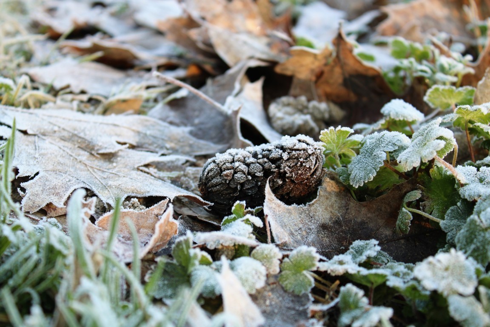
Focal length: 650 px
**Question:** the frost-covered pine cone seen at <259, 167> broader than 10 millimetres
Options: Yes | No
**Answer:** Yes

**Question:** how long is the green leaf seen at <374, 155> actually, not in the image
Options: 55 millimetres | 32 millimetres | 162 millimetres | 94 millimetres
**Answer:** 32 millimetres

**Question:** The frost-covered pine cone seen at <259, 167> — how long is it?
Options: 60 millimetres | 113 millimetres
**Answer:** 60 millimetres

